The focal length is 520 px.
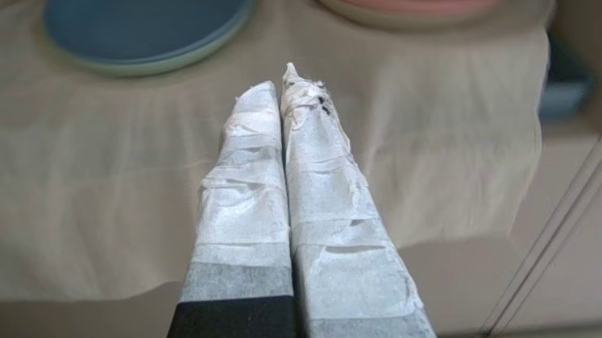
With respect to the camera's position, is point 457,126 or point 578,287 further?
point 578,287

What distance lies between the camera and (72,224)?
42.1 cm

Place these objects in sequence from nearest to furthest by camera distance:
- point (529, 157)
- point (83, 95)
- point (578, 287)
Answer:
point (83, 95), point (529, 157), point (578, 287)

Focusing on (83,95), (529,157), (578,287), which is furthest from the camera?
(578,287)

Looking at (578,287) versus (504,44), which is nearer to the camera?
(504,44)

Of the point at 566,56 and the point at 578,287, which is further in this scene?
the point at 578,287

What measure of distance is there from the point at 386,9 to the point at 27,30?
314 mm

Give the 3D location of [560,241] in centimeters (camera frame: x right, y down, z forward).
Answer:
(28.8, 8.0, 62.5)

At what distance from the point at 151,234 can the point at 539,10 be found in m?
0.389

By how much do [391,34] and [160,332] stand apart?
1.444ft

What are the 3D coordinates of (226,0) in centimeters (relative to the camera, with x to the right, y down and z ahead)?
(-6.6, -14.9, 44.3)

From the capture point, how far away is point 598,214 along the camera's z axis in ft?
1.953

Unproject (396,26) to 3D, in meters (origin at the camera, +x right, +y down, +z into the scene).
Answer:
(0.078, -0.117, 0.429)

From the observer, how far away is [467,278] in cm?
64.5

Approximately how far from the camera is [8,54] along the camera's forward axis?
41.4 centimetres

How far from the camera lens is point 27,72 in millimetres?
402

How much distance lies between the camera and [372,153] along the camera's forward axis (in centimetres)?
43.5

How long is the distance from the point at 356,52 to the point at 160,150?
177 mm

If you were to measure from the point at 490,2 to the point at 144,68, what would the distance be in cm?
28.4

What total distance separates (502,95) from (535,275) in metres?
0.315

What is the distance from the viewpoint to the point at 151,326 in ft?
2.019

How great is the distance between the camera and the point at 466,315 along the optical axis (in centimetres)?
71.7

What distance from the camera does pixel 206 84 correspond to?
0.396 metres
